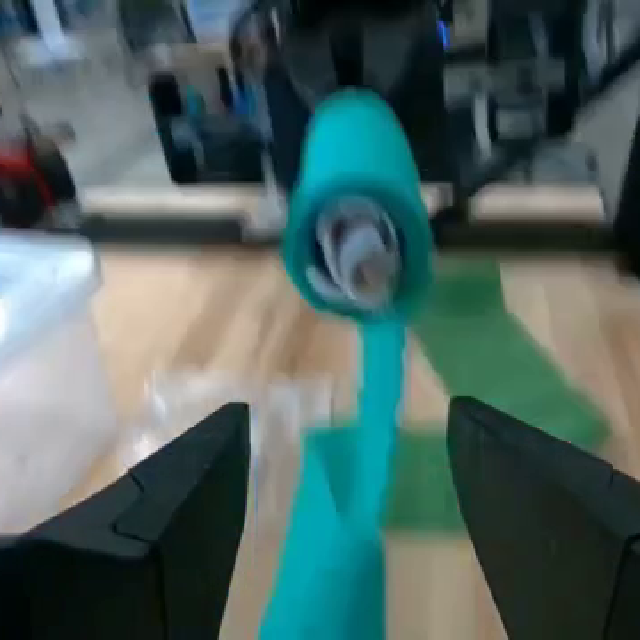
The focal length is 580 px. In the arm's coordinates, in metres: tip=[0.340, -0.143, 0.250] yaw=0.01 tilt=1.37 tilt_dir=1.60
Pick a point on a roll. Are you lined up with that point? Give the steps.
Roll: pixel (352, 203)
Going straight down, the gripper lands: below the image
Error right in the image ≈ 0.004 m
Error up in the image ≈ 0.023 m
Image right, in the arm's axes = (cos(yaw), sin(yaw)) = (cos(0.01), sin(0.01)) = (1.000, 0.010)
Image up, in the arm's axes = (-sin(yaw), cos(yaw)) = (-0.010, 1.000)
Move = error right × image right + error up × image up = 0.004 × (1.000, 0.010) + 0.023 × (-0.010, 1.000) = (0.004, 0.023) m
Goal = tip + move = (0.340, -0.143) + (0.004, 0.023) = (0.344, -0.120) m
Length of the move = √(0.004² + 0.023²) = 0.023 m
Lined up (within 0.02 m)? 0.023 ≥ 0.02, so no
